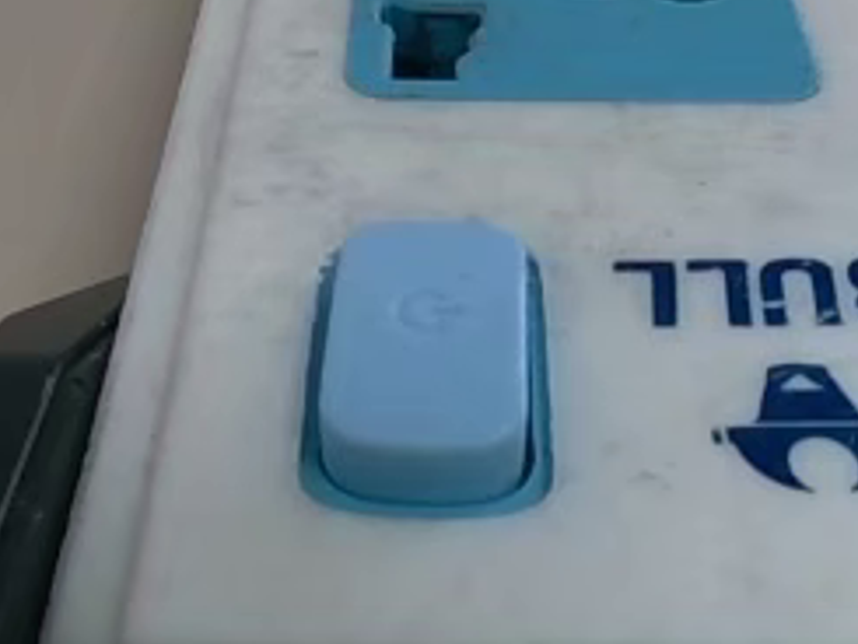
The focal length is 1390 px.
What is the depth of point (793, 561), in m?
0.07
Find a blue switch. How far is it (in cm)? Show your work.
Pixel: (432, 365)
Opposite edges: (309, 369), (548, 369)
Span in the image = 548 − 309 = 239 px
True span ≈ 1.3 cm
Distance from the camera = focal length × true span ÷ span in the image = 1390 × 1.3 ÷ 239 = 7.6 cm
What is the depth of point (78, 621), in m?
0.07
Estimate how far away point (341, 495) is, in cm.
6.8
